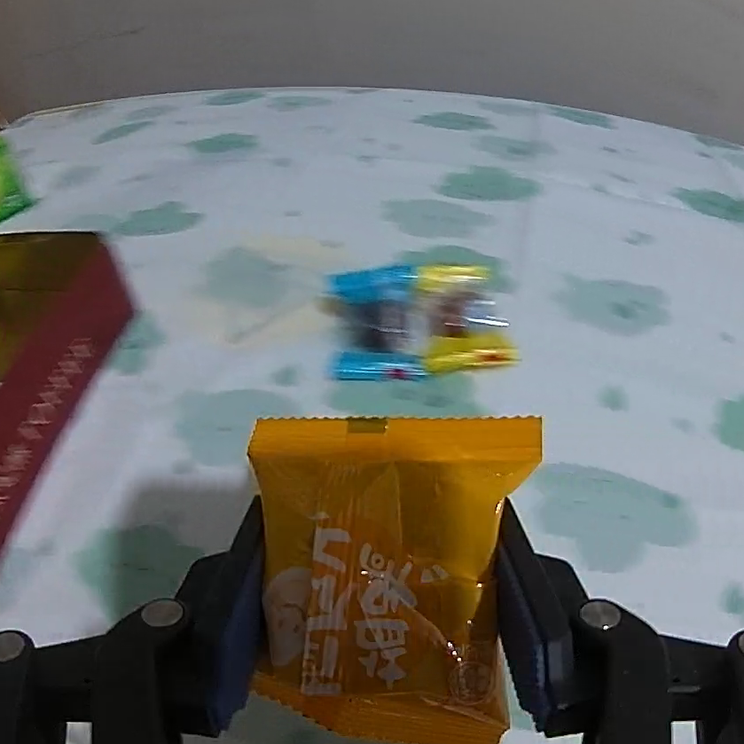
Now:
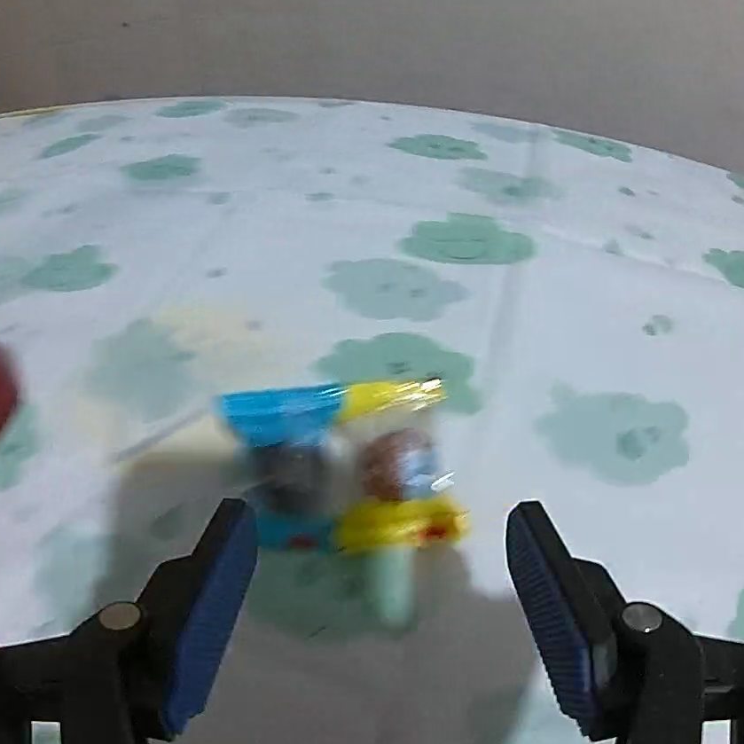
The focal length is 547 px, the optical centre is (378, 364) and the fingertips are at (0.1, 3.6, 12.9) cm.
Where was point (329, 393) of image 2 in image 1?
[406, 272]
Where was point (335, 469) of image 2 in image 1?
[417, 318]
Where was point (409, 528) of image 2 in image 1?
[473, 352]
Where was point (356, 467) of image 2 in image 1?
[432, 316]
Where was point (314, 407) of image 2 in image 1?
[397, 280]
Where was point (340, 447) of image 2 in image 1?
[420, 303]
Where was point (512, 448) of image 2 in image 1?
[537, 309]
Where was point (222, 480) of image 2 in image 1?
[326, 342]
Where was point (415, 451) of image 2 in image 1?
[475, 302]
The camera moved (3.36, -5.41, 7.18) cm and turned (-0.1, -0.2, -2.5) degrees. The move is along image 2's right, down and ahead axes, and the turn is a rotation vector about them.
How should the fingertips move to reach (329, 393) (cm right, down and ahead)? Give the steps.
In image 1: (406, 272)
Lens distortion: small
With the camera's turn undone = (406, 272) rotated by (0.1, 0.2, 2.5) degrees = (412, 272)
Shift in y = 272 - 393 = -121 px
Pixels from centre = 272 - 364 = -92 px
Depth = (focal length * move down - pixels from centre * move ahead) / shift = (547 * (-5.41) - (-92) * 7.18) / (-121) = (-2959.27 - (-660.56)) / (-121) = -2298.71 / (-121) = 19.0 cm
Right of the camera = (x - centre x) * depth / focal length = (329 - 378) * 19.0 / 547 = -1.7 cm
Down from the camera = (y - centre y) * depth / focal length = (393 - 364) * 19.0 / 547 = 1.0 cm
From the fingertips = (right, down, depth) - fingertips = (-1.7, 1.0, 19.0) - (0.1, 3.6, 12.9) = (-1.8, -2.6, 6.1) cm
Is that point where the fingertips would close? no
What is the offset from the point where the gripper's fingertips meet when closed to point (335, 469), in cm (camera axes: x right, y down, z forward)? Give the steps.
In image 1: (417, 318)
Lens distortion: small
With the camera's turn undone = (417, 318) rotated by (0.1, 0.2, 2.5) degrees = (421, 319)
Shift in y = 319 - 469 = -150 px
Pixels from centre = 319 - 364 = -45 px
Depth = (focal length * move down - pixels from centre * move ahead) / shift = (547 * (-5.41) - (-45) * 7.18) / (-150) = (-2959.27 - (-323.1)) / (-150) = -2636.17 / (-150) = 17.6 cm
Right of the camera = (x - centre x) * depth / focal length = (335 - 378) * 17.6 / 547 = -1.4 cm
Down from the camera = (y - centre y) * depth / focal length = (469 - 364) * 17.6 / 547 = 3.4 cm
From the fingertips = (right, down, depth) - fingertips = (-1.4, 3.4, 17.6) - (0.1, 3.6, 12.9) = (-1.5, -0.2, 4.7) cm
Is that point where the fingertips would close? no
